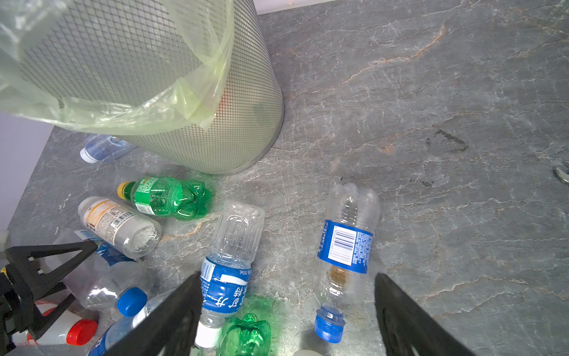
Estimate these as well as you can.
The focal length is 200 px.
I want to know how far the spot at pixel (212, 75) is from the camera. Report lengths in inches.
The spot at pixel (212, 75) sits about 6.5 in away.
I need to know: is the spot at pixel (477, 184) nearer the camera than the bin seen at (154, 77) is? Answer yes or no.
no
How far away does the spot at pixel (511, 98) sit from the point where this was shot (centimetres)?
Somewhere near 27.1 cm.
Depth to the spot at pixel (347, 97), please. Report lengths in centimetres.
Roughly 33.2 cm.
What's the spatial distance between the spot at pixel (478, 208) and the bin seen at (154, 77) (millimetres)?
The distance is about 361 mm.
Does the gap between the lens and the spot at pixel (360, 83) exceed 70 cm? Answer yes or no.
no
